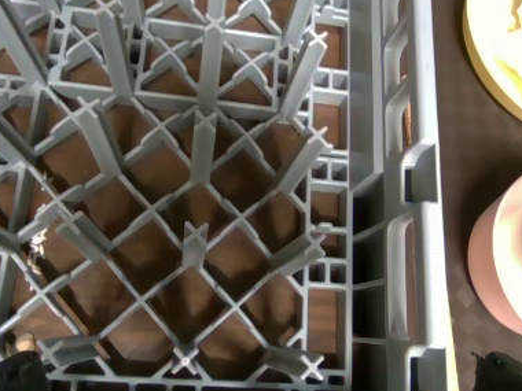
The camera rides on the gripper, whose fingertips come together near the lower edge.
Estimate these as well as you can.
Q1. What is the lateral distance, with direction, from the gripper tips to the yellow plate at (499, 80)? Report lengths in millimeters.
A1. Around 177mm right.

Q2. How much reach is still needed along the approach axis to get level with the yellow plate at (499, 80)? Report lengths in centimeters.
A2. About 26.6cm.

